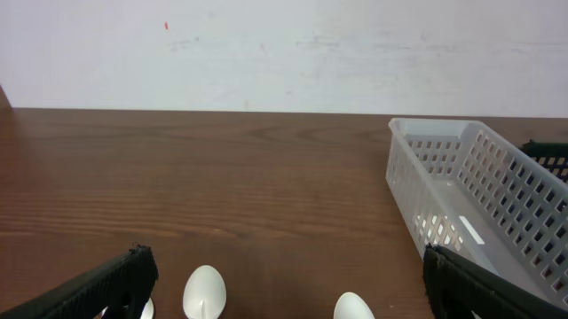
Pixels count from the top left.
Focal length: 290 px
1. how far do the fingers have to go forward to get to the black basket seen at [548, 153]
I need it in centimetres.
24.4
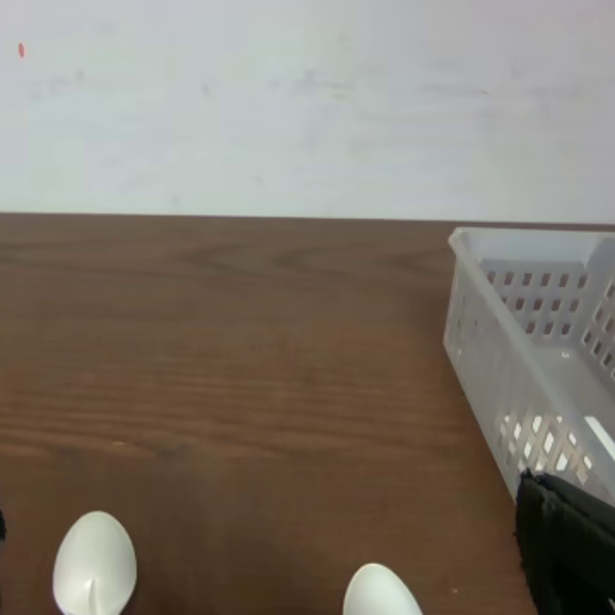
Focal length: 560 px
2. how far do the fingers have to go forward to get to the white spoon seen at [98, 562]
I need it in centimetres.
10.8
